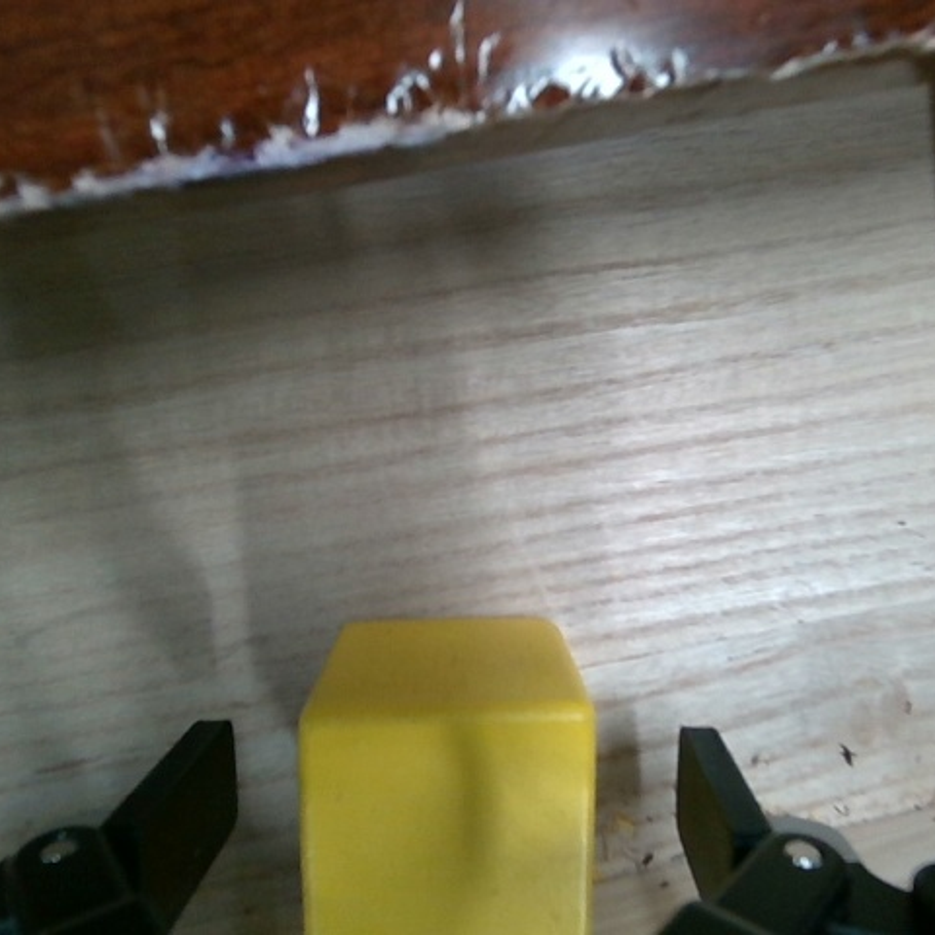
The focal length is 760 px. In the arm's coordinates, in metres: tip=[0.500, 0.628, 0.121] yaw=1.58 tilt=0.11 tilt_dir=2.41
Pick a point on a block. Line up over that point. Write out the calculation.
Block: pixel (445, 729)
Going straight down, the gripper lands at: (463, 744)
Gap right in the picture ≈ -0.003 m
Gap up in the picture ≈ 0.019 m
Picture right, in the arm's axes = (cos(yaw), sin(yaw)) = (cos(1.58), sin(1.58)) = (-0.009, 1.000)
Picture up, in the arm's axes = (-sin(yaw), cos(yaw)) = (-1.000, -0.009)
Move = gap right × picture right + gap up × picture up = -0.003 × (-0.009, 1.000) + 0.019 × (-1.000, -0.009) = (-0.019, -0.003) m
Goal = tip + move = (0.500, 0.628) + (-0.019, -0.003) = (0.481, 0.625) m
Distance to move = √((-0.019)² + (-0.003)²) = 0.019 m
Already lined up (within 0.02 m)? 0.019 < 0.02, so yes
